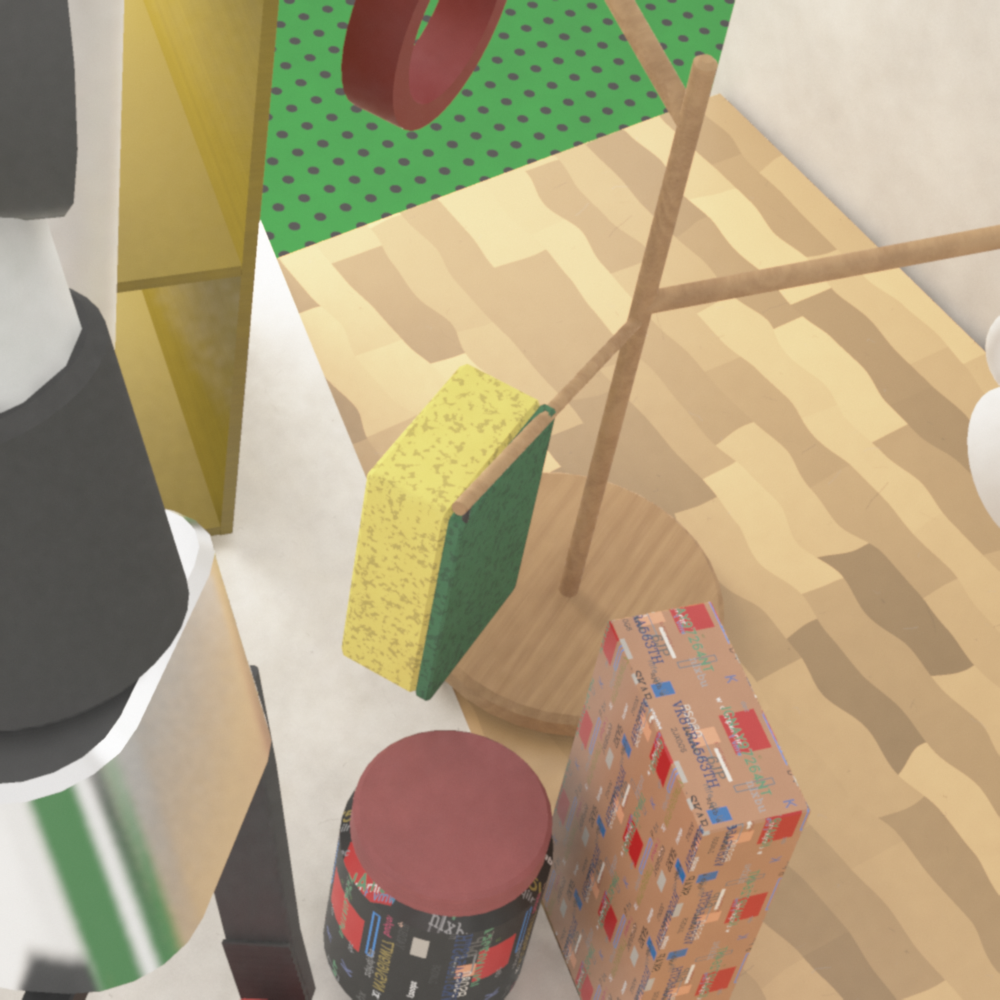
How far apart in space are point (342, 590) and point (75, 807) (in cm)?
58.2

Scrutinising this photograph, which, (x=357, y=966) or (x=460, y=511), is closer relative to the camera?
(x=460, y=511)

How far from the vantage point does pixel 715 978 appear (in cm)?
88.6

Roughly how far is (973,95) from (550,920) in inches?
18.16

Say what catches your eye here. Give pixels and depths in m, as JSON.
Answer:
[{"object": "box", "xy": [669, 815], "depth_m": 0.821}, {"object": "jar", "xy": [438, 871], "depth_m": 0.860}]

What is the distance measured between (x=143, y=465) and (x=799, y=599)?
64.8 centimetres

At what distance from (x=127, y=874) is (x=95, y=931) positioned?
0.015 m

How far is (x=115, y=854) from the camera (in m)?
0.490

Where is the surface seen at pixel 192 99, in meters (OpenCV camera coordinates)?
(-0.125, -0.162, 0.980)

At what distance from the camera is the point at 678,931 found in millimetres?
845

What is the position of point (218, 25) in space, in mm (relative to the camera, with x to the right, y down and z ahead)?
(-107, -180, 916)

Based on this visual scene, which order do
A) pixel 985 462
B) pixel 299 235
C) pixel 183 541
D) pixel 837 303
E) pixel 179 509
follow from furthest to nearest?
1. pixel 299 235
2. pixel 837 303
3. pixel 179 509
4. pixel 985 462
5. pixel 183 541

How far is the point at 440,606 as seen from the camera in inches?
33.79

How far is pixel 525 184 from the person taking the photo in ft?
4.097

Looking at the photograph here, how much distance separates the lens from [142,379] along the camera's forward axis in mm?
1116

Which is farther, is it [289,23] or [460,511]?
[289,23]

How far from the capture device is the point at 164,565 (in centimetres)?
49.2

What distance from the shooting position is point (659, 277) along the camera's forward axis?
91.0 cm
